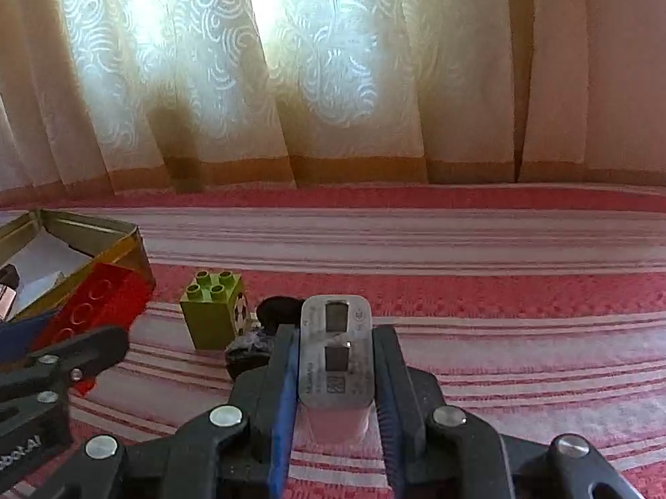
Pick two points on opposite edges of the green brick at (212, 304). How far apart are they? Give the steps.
Physical span ≈ 5.0 cm
Edges: (206, 270), (222, 350)
Span in the image = √((222 − 206)² + (350 − 270)²) = 82 px
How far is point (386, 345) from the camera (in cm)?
10.3
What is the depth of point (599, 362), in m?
0.198
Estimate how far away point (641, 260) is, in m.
0.281
